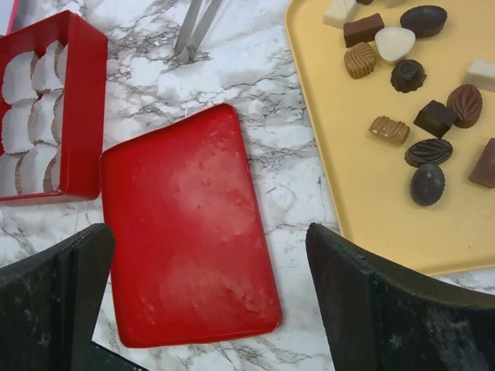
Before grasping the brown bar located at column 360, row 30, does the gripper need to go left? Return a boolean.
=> false
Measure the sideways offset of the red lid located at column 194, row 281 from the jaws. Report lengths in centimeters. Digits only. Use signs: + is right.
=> -2.3
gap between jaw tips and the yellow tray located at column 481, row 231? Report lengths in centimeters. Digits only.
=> 25.1
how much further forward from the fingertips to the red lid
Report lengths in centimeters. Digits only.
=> 7.9
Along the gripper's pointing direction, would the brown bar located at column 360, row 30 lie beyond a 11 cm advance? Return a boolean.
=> true
